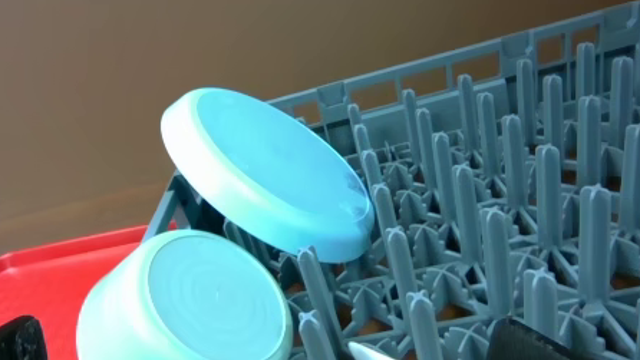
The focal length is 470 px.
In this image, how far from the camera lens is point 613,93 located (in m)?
0.41

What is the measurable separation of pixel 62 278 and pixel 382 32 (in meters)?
0.47

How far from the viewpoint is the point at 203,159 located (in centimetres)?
28.3

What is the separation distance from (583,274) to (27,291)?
50.9 cm

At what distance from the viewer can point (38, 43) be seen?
0.55 metres

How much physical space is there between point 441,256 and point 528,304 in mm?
138

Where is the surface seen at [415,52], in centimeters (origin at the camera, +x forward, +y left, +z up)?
(59.2, -11.7, 15.9)

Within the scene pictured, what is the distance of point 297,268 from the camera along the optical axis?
364mm

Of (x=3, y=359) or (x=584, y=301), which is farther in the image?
(x=584, y=301)

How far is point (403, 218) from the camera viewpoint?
409mm

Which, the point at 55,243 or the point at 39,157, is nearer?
the point at 55,243

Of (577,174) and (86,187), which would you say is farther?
(86,187)

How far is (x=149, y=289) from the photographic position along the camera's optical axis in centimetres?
22.1

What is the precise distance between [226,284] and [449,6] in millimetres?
460

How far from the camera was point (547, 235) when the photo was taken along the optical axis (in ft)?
1.10

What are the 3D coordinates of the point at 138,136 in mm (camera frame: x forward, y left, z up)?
(623, 253, 60)

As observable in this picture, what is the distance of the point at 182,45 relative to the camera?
56.8 centimetres

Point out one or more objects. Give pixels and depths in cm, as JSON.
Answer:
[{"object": "bowl", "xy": [188, 329], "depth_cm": 21.8}]
